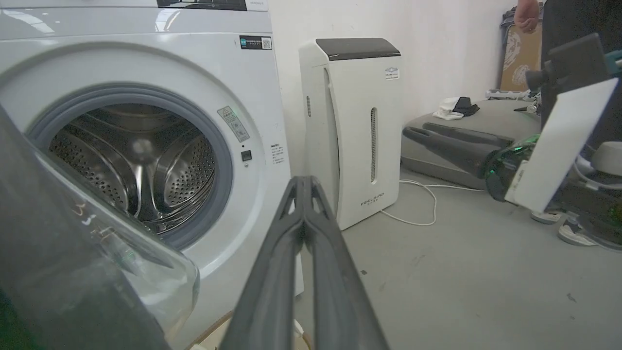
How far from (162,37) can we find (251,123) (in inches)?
8.35

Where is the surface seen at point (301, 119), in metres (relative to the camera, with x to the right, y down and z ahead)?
(-0.035, -0.237, 1.157)

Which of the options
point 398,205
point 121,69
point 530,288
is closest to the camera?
point 121,69

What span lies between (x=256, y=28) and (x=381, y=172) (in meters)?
0.779

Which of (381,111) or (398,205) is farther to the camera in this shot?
(398,205)

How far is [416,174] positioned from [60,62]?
5.314 feet

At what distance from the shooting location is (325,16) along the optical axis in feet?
3.612

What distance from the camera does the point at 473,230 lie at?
3.149 ft

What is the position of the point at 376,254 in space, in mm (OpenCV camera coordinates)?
(253, 322, 879)

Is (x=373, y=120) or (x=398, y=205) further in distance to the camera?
(x=398, y=205)

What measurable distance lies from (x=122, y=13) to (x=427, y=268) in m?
1.010

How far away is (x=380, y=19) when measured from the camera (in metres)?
1.274

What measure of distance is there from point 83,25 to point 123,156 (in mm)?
221

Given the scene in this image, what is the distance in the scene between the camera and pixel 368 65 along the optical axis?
0.836 metres

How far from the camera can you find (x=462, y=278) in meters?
0.745

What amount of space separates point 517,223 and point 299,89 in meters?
1.125

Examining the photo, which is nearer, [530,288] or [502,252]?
[530,288]

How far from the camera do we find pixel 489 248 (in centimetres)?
86.0

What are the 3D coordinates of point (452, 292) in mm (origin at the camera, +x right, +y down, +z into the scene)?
(436, 378, 705)

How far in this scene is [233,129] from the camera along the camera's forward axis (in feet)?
1.643

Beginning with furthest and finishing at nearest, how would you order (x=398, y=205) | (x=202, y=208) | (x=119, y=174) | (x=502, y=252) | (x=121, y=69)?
(x=398, y=205) → (x=502, y=252) → (x=202, y=208) → (x=119, y=174) → (x=121, y=69)

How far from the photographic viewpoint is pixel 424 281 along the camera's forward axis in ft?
2.462

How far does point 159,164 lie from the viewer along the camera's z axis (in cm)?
47.1
